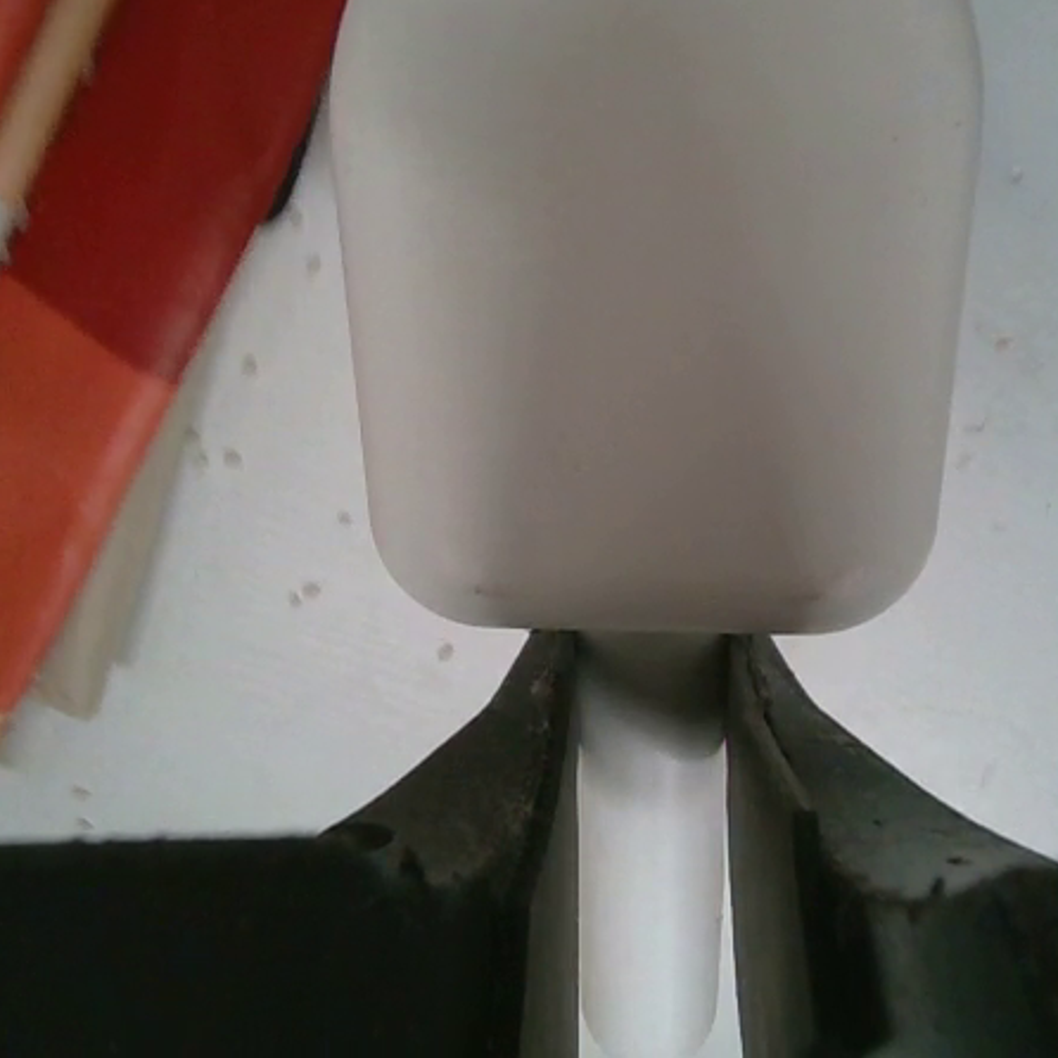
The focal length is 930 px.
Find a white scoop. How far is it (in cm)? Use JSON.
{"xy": [655, 273], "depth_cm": 10.5}
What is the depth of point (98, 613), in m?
0.218
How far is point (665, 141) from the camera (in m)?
0.099
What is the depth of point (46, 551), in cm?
20.3
